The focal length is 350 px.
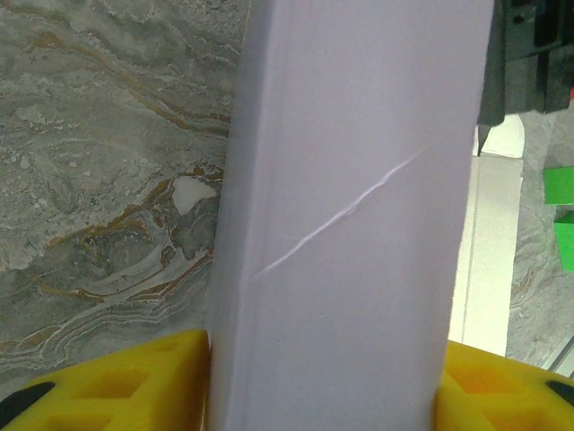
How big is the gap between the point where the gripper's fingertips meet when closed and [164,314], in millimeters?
110

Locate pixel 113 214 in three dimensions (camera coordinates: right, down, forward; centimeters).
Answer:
(-8.5, -0.1, 16.8)

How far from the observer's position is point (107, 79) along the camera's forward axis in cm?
16.5

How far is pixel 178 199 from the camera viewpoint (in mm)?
180

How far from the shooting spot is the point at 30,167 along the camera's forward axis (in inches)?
6.06

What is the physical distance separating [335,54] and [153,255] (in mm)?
151

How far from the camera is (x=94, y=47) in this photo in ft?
0.533

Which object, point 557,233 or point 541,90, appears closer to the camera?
point 541,90

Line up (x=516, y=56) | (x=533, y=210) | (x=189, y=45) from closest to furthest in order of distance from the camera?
1. (x=516, y=56)
2. (x=189, y=45)
3. (x=533, y=210)

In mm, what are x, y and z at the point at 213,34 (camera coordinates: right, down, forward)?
(-41, -96, 185)

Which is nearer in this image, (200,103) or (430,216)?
(430,216)

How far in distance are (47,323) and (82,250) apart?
36 millimetres

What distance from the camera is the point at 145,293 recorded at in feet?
0.574

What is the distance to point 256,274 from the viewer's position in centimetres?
5.2

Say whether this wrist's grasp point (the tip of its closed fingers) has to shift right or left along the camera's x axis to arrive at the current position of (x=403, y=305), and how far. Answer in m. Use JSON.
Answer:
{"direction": "right", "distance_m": 0.016}

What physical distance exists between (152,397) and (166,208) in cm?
12.9

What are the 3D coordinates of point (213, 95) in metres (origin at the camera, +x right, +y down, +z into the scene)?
(-0.041, -0.064, 0.186)

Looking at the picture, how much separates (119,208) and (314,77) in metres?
0.146

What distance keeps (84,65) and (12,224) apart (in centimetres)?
7.8

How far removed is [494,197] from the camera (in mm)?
256

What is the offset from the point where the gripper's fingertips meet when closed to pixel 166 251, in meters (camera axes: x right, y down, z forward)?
(-0.065, -0.017, 0.086)

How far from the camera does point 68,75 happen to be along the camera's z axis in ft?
0.521

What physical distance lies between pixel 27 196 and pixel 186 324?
0.095 m

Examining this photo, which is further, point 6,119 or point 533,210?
point 533,210

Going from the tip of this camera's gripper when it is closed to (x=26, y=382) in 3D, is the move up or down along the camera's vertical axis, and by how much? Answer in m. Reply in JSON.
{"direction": "down", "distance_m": 0.039}

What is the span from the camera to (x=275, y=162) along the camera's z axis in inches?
2.06

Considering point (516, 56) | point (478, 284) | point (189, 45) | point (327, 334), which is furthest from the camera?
point (478, 284)
